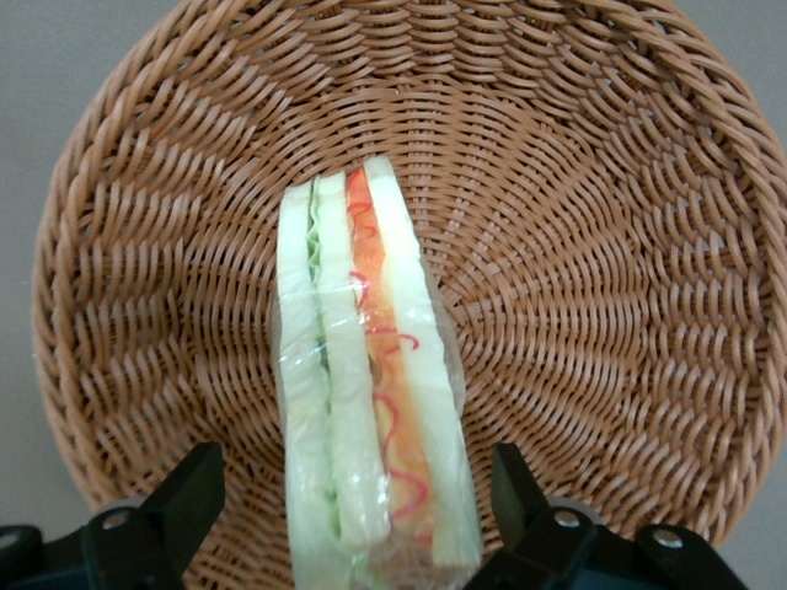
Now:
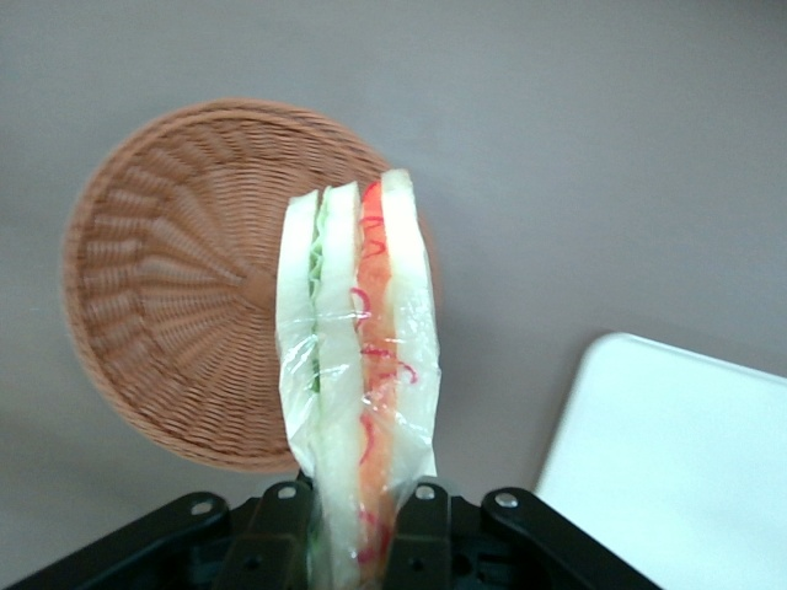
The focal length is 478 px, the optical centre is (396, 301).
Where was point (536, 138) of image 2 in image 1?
out of view
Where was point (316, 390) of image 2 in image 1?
moved
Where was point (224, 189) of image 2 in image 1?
[380, 127]
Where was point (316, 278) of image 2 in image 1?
moved
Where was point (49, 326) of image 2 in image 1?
out of view
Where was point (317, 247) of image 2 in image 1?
moved
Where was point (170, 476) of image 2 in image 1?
out of view
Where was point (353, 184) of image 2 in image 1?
moved
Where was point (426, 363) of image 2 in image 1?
moved
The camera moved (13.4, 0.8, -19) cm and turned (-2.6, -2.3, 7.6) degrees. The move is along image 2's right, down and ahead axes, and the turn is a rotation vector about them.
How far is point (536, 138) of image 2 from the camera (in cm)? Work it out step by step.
In image 1: out of view, so can't triangulate
Depth ≈ 40.4 cm
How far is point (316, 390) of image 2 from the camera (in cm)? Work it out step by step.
In image 1: it moved, so can't triangulate
Depth ≈ 13.8 cm
